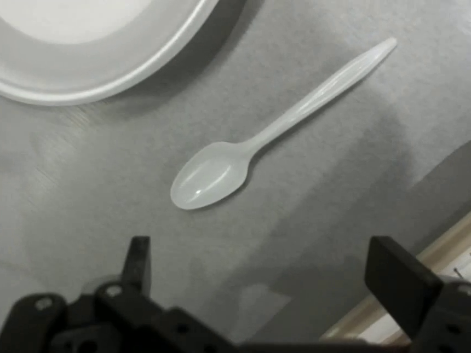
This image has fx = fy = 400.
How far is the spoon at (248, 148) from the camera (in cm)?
21.2
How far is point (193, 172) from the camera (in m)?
0.237
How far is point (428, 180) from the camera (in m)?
0.207
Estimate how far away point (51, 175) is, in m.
0.274
